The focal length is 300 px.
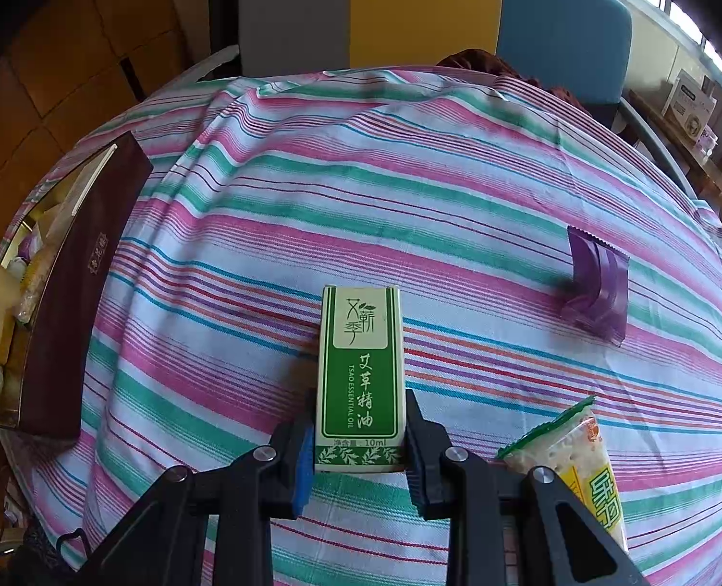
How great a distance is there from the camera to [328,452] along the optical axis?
8.9cm

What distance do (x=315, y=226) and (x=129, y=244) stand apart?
5.92 inches

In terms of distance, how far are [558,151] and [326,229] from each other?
24.4 cm

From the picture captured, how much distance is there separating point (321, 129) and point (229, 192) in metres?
0.09

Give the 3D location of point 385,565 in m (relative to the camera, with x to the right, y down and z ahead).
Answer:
(0.011, 0.115, 0.085)

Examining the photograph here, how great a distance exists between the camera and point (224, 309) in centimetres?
14.6

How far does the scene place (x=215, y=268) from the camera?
0.16 metres

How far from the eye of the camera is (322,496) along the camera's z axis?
0.10m

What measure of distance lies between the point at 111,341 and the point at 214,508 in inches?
6.18

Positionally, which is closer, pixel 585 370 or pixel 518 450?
pixel 518 450

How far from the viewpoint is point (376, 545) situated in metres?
0.09

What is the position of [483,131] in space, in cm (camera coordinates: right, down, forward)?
(11.1, -15.1, 22.6)

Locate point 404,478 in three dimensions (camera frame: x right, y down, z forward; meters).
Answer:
(0.019, 0.078, 0.107)

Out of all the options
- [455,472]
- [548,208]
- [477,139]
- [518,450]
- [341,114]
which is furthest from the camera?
[341,114]

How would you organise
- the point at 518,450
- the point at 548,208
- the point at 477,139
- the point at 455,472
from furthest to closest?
1. the point at 477,139
2. the point at 548,208
3. the point at 518,450
4. the point at 455,472

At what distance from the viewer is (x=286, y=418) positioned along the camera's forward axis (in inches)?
4.73

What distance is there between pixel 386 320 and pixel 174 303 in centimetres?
12.4

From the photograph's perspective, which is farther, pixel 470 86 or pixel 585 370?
pixel 470 86

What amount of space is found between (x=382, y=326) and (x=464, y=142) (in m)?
0.20

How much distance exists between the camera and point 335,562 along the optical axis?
0.09 meters

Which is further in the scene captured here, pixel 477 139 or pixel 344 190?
pixel 477 139

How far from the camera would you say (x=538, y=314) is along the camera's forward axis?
14.3cm

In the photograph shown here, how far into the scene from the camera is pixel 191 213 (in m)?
0.19
